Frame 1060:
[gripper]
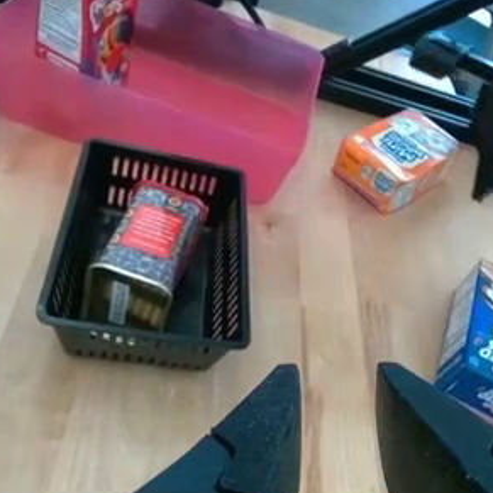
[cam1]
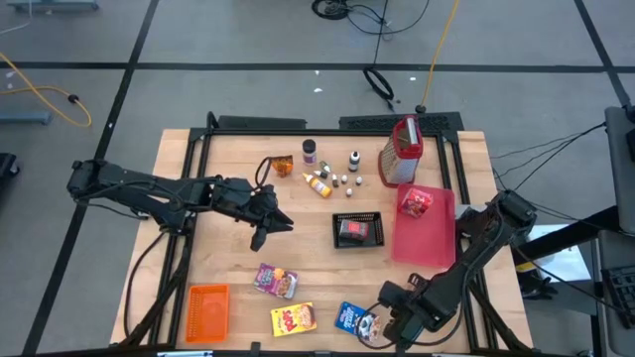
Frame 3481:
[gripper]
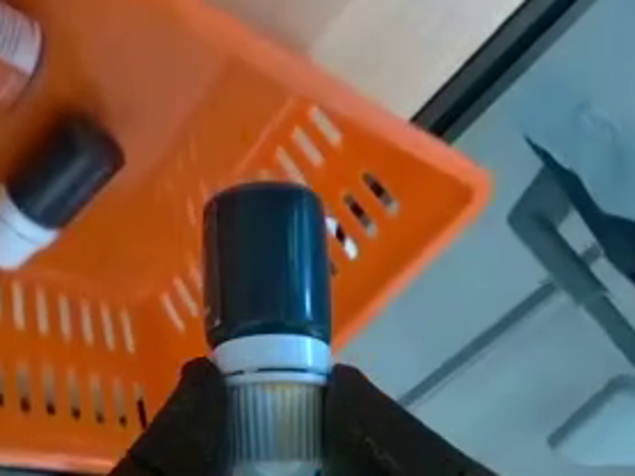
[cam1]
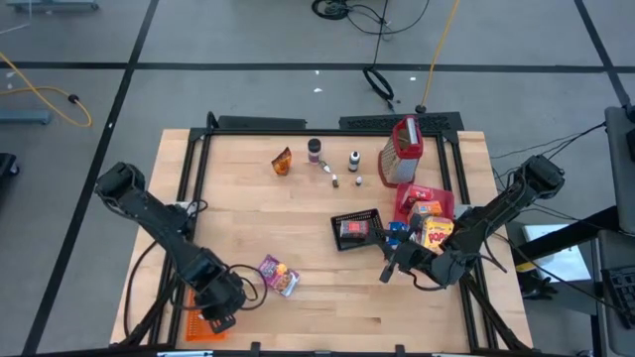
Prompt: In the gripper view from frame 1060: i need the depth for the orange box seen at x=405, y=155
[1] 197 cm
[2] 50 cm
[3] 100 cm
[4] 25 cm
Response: [2]

